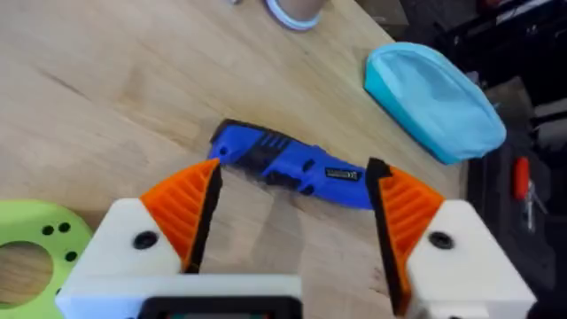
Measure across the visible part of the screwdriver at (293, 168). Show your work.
Actual span: about 4.4 cm
Edge pixels: (287, 187), (303, 143)
Span in pixels = sqrt((303 - 287)^2 + (187 - 143)^2) = 47 px
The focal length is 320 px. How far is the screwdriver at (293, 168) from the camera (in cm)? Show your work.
Depth = focal length * actual span / span in pixels = 320 * 4.4 / 47 = 30.0 cm
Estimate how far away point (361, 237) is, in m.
0.377
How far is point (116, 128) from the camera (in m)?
0.254
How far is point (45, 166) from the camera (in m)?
0.224
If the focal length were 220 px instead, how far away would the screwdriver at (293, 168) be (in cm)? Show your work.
Depth = focal length * actual span / span in pixels = 220 * 4.4 / 47 = 20.6 cm
